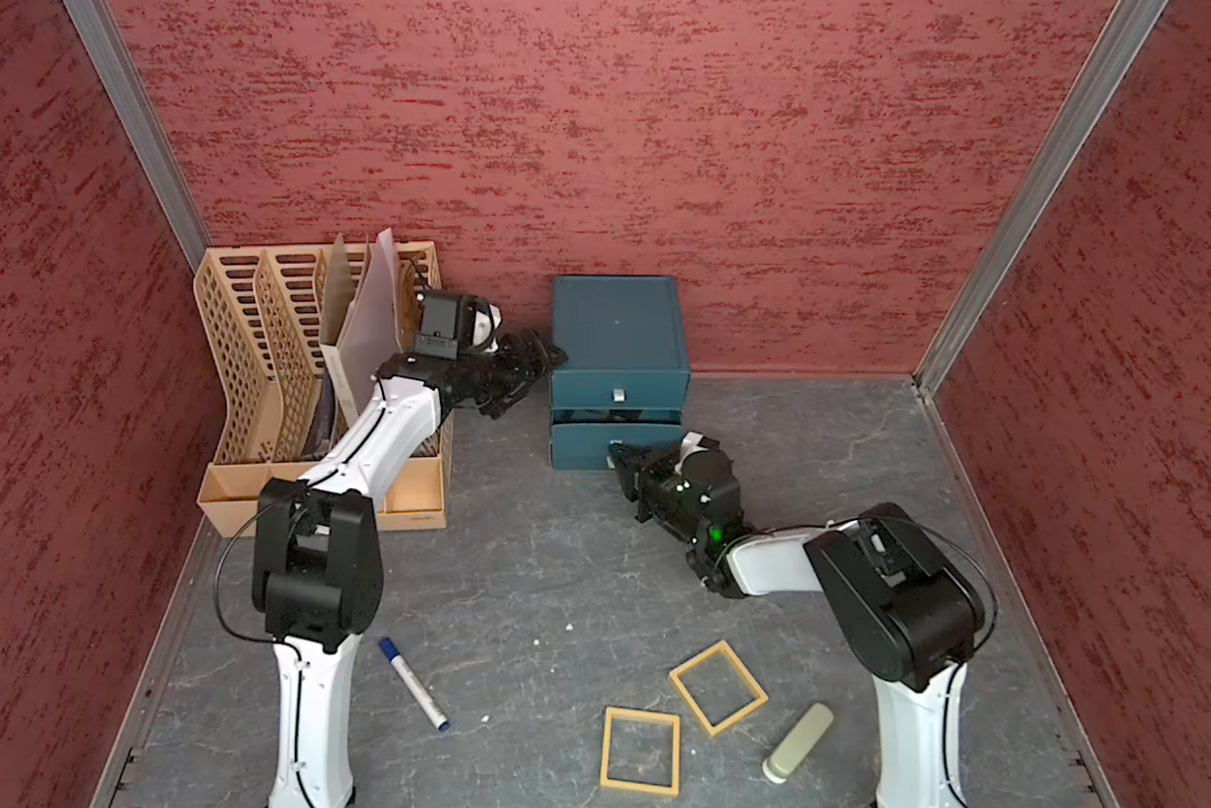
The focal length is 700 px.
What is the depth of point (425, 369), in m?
0.74
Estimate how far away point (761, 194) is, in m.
1.00
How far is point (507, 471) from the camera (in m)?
1.11
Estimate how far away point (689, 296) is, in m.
1.14
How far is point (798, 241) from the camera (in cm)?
106.2
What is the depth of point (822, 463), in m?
1.12
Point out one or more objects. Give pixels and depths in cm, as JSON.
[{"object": "brown printed cardboard sheet", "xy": [340, 277], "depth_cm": 98.6}]
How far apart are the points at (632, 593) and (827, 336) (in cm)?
57.8
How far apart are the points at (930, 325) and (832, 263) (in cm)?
24.0
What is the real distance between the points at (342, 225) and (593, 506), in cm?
56.1
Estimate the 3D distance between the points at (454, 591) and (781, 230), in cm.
71.2
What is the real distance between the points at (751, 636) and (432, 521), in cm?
47.0
